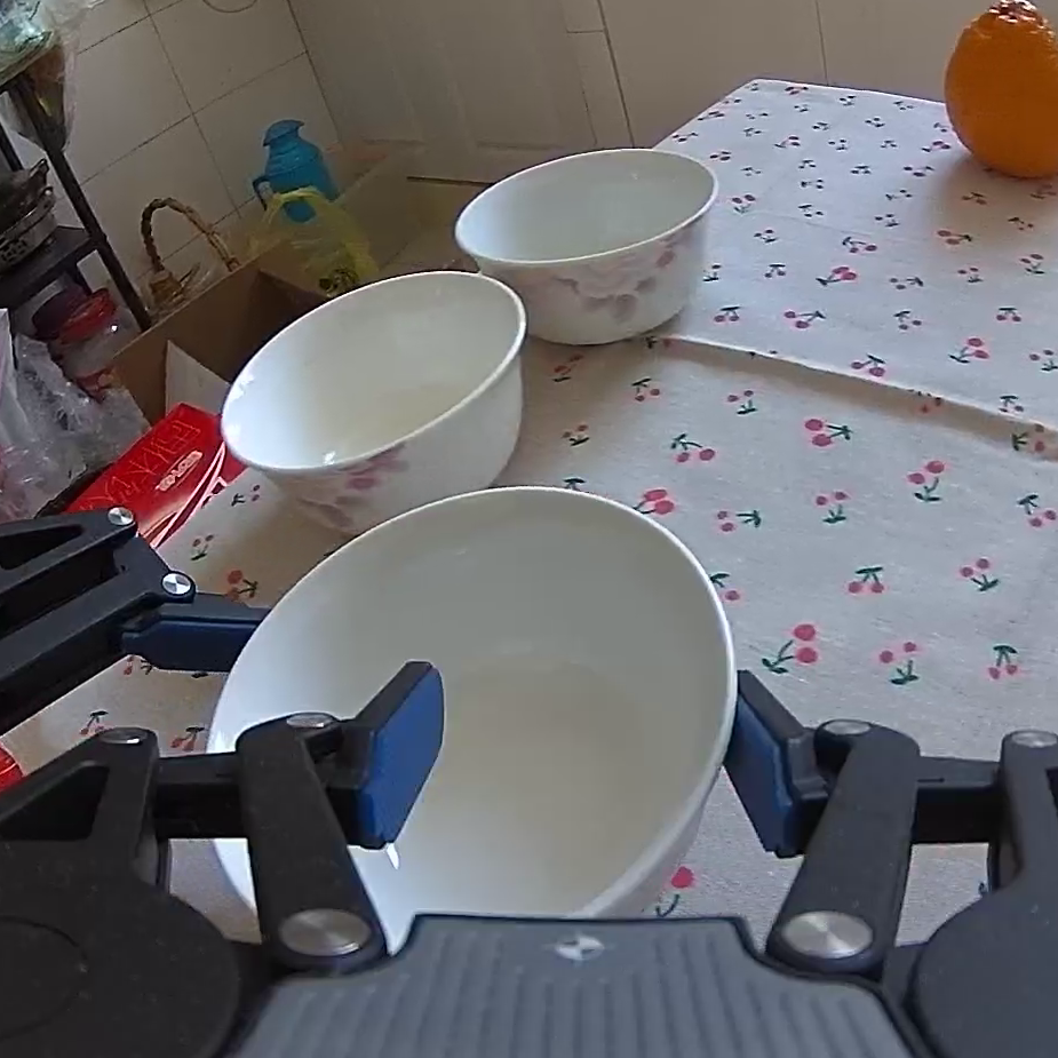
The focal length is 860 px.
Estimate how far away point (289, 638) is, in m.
0.17
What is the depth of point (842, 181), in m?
0.42
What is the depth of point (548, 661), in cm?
17.6
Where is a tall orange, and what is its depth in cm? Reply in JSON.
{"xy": [1017, 94], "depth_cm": 35.4}
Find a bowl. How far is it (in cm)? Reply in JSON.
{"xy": [622, 264], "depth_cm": 30.5}
